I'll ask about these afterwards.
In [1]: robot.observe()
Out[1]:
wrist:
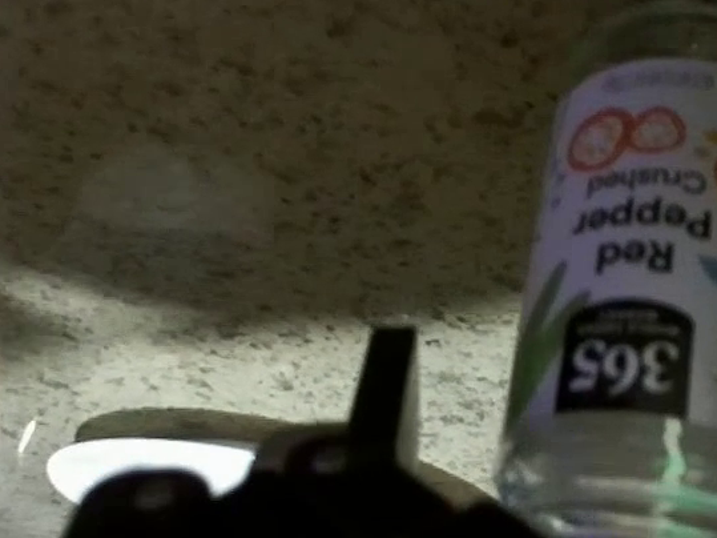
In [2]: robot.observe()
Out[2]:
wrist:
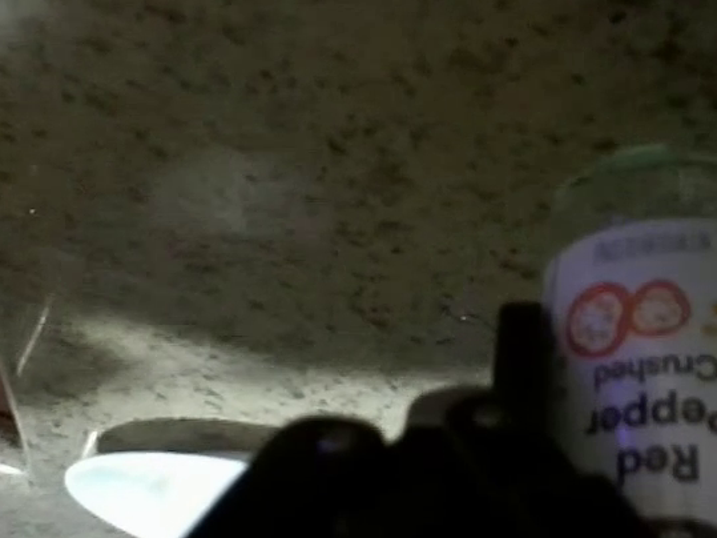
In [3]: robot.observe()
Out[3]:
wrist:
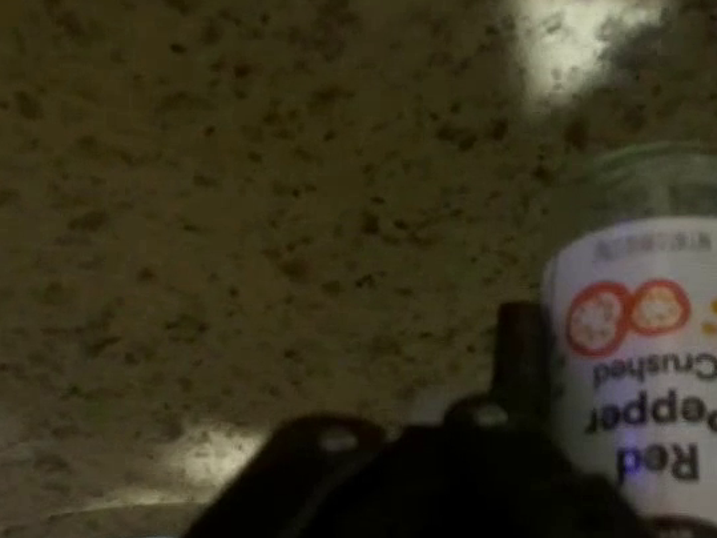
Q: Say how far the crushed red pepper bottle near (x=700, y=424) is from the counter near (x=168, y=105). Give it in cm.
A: 14.3
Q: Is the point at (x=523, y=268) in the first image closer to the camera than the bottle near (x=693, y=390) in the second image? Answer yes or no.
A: no
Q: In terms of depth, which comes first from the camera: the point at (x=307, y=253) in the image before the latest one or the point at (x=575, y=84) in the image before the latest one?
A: point at (x=575, y=84) in the image before the latest one
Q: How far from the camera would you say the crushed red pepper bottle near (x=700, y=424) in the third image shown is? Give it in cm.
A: 12.7
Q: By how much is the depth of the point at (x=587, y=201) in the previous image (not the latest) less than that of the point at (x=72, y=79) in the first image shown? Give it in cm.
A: 7.9
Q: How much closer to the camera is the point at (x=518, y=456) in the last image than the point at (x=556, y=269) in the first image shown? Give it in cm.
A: 4.2
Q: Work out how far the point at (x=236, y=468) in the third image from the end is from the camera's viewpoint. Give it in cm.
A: 40.7
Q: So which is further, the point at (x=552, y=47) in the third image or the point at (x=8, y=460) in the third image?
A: point at (x=8, y=460) in the third image
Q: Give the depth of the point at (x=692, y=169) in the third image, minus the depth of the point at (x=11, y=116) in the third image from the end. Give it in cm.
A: -10.7
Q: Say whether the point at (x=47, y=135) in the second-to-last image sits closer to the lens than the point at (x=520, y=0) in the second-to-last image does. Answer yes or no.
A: no
